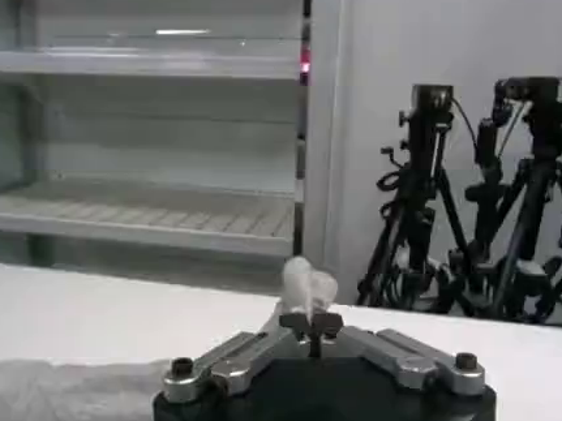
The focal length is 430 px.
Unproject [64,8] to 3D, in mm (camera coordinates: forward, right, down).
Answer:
(1318, -636, -593)

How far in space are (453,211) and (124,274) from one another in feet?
3.378

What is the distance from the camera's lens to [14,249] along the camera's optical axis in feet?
4.601

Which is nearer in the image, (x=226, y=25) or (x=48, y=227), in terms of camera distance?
(x=48, y=227)

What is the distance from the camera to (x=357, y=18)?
1.275 metres

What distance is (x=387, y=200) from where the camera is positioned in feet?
4.431

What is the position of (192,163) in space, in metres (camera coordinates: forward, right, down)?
(1.335, -0.268, -0.141)

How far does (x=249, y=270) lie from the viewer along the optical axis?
1.333m

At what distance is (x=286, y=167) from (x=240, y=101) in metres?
0.229

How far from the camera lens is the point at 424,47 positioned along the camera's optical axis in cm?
126.9

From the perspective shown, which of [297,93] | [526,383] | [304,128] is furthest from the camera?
[297,93]

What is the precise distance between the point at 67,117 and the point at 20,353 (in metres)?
1.130

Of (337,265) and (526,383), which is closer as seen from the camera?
(526,383)

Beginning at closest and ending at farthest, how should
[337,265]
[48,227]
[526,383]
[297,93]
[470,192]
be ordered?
[526,383] → [470,192] → [48,227] → [297,93] → [337,265]

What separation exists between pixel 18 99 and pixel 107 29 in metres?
0.352

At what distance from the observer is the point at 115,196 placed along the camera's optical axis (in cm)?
125.6

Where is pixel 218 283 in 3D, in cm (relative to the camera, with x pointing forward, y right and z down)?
(135.8, -19.5, 23.0)

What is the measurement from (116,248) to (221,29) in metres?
0.755

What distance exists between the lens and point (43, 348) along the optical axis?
428mm

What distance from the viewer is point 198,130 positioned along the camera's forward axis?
1304 mm

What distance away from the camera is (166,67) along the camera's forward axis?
2.895 ft

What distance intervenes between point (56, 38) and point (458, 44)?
119.5cm

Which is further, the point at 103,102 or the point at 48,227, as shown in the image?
the point at 103,102
